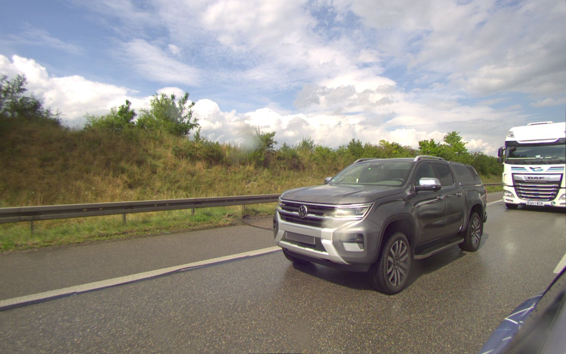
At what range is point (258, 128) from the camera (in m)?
22.6

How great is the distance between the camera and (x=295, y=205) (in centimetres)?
424

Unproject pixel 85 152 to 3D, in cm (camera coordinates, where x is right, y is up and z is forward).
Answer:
(-835, 86, 1260)

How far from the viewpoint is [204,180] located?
1595cm

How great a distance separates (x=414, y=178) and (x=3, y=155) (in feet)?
43.4

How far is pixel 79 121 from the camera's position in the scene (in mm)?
14577

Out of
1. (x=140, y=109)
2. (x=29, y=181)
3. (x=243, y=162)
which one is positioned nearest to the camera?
(x=29, y=181)

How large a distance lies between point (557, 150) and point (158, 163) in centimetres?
1934

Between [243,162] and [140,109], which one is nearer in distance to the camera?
[243,162]

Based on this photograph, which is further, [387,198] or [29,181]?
[29,181]

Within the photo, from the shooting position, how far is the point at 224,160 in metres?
18.9

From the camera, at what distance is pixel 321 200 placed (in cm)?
386

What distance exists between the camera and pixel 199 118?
68.7 ft

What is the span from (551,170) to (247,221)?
13008 millimetres

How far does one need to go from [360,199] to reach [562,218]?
1147cm

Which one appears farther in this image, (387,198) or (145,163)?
(145,163)

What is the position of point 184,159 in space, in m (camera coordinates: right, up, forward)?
(-5.49, 0.79, 16.97)

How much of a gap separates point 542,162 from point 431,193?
1216 centimetres

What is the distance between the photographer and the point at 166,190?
44.7 ft

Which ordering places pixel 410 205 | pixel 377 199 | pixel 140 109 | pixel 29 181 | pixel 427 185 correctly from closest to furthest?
pixel 377 199 < pixel 410 205 < pixel 427 185 < pixel 29 181 < pixel 140 109

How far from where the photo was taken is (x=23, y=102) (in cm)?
1398

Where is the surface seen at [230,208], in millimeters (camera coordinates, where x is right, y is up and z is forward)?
(-1901, -1303, 11350)

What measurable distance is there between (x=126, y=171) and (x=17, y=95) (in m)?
6.11
